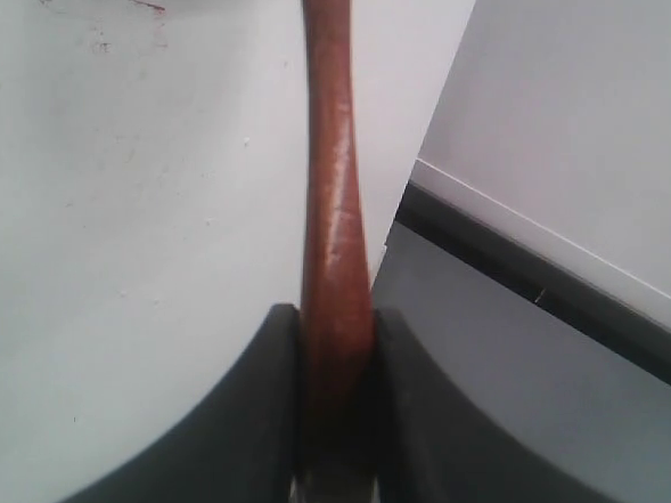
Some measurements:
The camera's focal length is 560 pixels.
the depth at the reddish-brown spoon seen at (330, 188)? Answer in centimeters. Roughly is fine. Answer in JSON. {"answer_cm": 10}
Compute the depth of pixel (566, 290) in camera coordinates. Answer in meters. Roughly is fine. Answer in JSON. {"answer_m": 1.04}
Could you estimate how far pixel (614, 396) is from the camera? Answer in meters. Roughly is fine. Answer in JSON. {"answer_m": 1.02}
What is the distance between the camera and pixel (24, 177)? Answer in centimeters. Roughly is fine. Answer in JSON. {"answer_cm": 26}
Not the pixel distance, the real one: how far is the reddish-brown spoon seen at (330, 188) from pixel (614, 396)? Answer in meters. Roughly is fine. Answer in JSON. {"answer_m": 1.08}
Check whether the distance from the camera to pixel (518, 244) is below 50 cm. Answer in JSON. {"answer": false}
